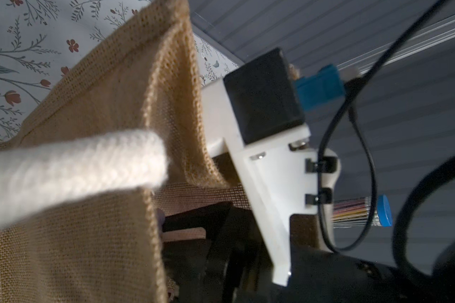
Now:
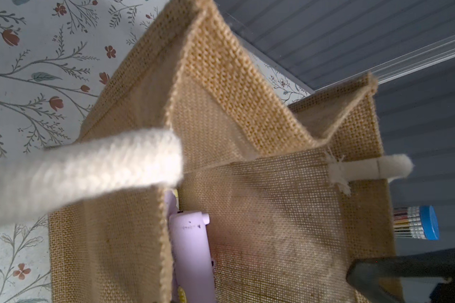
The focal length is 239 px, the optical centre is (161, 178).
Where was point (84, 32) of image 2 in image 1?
[43, 24]
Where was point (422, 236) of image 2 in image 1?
[377, 223]
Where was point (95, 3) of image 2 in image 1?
out of view
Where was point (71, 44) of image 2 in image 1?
[29, 37]
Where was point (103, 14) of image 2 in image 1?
[63, 6]
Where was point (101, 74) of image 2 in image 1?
[63, 68]
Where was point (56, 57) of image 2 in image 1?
[12, 49]
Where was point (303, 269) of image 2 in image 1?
hidden
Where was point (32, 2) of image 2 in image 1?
out of view
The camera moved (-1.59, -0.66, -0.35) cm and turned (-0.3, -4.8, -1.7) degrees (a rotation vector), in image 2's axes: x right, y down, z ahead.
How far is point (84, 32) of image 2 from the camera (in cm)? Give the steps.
In image 1: (43, 24)
Lens distortion: small, but non-square pixels can throw off triangulation
Estimated depth ≈ 31.0 cm
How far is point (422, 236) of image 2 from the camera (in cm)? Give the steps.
In image 1: (377, 223)
Lens distortion: small
With the camera's turn undone = (377, 223) rotated by (0.3, 4.8, 1.7) degrees = (415, 233)
Disparity in x = 415 - 422 = -7 px, too small to triangulate
Estimated depth ≈ 49.5 cm
